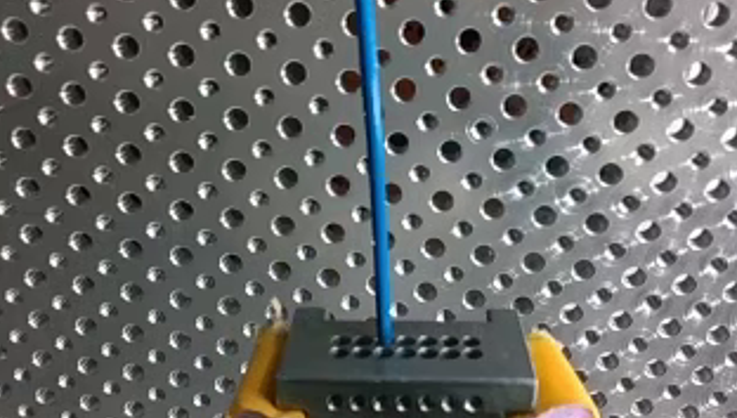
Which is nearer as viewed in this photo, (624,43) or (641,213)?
(624,43)

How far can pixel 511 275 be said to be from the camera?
282mm

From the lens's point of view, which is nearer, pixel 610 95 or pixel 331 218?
pixel 610 95

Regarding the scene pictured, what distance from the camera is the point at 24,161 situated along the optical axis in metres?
0.282

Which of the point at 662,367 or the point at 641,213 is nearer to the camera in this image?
the point at 641,213

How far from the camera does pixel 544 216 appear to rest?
27.5cm

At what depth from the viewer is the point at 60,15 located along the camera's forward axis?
0.854ft

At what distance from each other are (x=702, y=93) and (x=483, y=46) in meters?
0.079

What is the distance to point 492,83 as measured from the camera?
255 millimetres

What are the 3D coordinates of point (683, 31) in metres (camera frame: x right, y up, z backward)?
(0.107, 0.060, -0.243)

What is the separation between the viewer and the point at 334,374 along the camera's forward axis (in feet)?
0.371

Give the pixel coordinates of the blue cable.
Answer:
[372,159]

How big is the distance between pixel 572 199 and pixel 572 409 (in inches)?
6.49

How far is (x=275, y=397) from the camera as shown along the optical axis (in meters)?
0.116

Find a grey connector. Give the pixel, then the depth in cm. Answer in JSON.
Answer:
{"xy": [407, 360], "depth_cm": 11.6}

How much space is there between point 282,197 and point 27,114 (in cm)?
9.9

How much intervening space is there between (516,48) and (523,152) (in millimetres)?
37

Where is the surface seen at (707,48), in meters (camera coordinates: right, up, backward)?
(0.116, 0.055, -0.244)

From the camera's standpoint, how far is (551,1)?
24.3 cm
